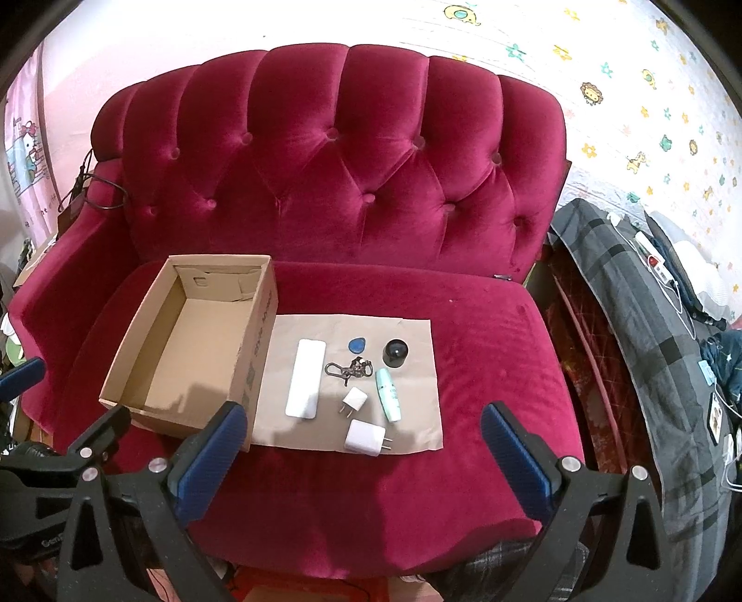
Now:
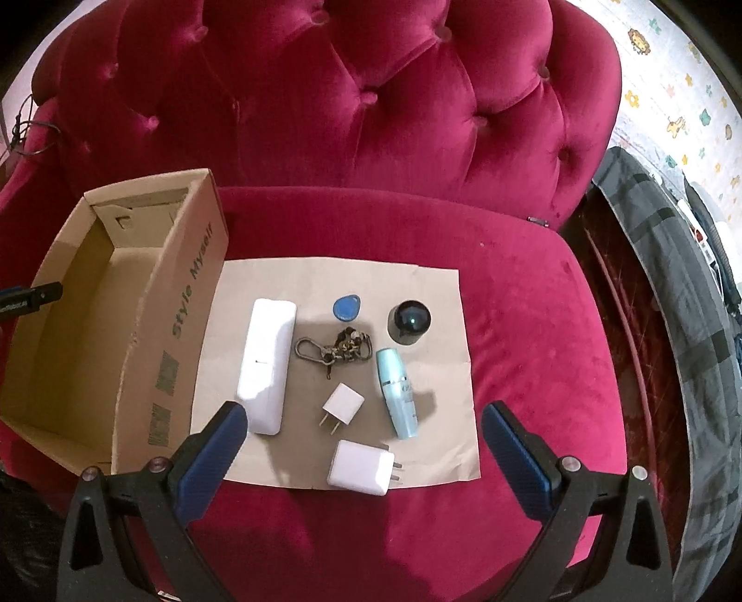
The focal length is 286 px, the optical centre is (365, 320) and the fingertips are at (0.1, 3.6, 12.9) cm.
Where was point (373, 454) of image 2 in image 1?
[372, 429]
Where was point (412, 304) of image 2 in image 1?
[397, 341]
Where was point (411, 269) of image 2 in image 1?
[398, 320]
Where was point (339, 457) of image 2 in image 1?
[351, 431]
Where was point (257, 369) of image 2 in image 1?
[302, 379]
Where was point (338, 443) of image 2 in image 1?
[351, 423]
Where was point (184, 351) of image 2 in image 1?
[258, 365]
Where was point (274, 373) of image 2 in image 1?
[312, 382]
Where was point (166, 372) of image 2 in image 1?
[250, 374]
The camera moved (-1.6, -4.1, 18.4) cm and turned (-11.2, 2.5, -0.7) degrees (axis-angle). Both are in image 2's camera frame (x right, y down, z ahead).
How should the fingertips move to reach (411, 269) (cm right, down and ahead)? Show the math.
Match in image 1: (398, 320)
Lens distortion: small
With the camera's turn undone = (398, 320) rotated by (11.2, -2.5, 0.7) degrees = (386, 264)
Parallax in x = 386 - 411 = -25 px
Pixels from centre = 386 - 365 = 21 px
Depth = (focal length · move right - pixels from centre · move ahead) / parallax = (286 · (-1.6) - 21 · 18.4) / (-25) = (-457.6 - 386.4) / (-25) = -844 / (-25) = 33.8 cm
Right of the camera ≈ 5.6 cm
Down from the camera ≈ -6.1 cm
Offset = (right, down, depth) - fingertips = (5.6, -6.1, 33.8) - (0.1, 3.6, 12.9) = (5.5, -9.7, 20.9) cm
Is that point where the fingertips would close? no
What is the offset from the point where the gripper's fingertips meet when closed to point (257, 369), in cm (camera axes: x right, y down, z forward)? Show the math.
Match in image 1: (302, 379)
Lens distortion: small
With the camera's turn undone = (302, 379) rotated by (11.2, -2.5, 0.7) degrees = (290, 322)
Parallax in y = 322 - 369 = -47 px
Pixels from centre = 322 - 320 = 2 px
Depth = (focal length · move down - pixels from centre · move ahead) / parallax = (286 · (-4.1) - 2 · 18.4) / (-47) = (-1172.6 - 36.8) / (-47) = -1209.4 / (-47) = 25.7 cm
Right of the camera ≈ -10.3 cm
Down from the camera ≈ 4.7 cm
Offset = (right, down, depth) - fingertips = (-10.3, 4.7, 25.7) - (0.1, 3.6, 12.9) = (-10.4, 1.1, 12.8) cm
Is that point where the fingertips would close? no
